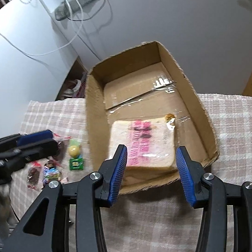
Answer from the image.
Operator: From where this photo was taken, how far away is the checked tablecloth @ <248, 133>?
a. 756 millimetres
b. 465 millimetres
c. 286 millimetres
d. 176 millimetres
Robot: d
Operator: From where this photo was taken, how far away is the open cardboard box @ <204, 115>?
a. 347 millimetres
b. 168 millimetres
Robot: b
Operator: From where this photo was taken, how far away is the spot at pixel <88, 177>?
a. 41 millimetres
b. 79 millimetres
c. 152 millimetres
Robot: b
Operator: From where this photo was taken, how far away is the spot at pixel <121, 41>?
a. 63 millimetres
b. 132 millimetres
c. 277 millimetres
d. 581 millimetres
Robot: d
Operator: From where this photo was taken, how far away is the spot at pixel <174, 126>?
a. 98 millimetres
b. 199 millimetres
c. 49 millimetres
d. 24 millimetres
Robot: b
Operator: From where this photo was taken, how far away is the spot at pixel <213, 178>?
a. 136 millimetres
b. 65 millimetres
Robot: b
